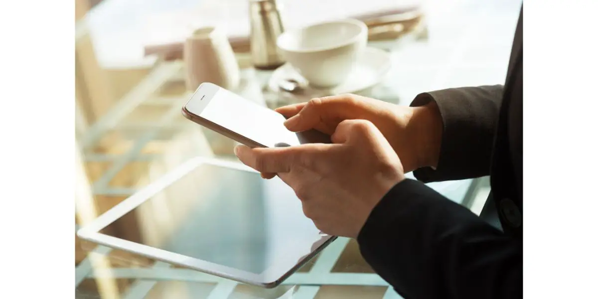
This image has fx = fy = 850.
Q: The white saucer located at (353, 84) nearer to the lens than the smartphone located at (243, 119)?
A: no
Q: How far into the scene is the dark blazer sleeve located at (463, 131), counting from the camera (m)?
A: 0.83 metres.
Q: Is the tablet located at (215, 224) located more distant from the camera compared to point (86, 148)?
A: no
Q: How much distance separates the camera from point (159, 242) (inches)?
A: 32 inches or so.
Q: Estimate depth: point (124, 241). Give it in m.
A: It's 0.82 metres away.
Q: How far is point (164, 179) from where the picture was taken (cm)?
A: Point (164, 179) sits about 93 centimetres away.
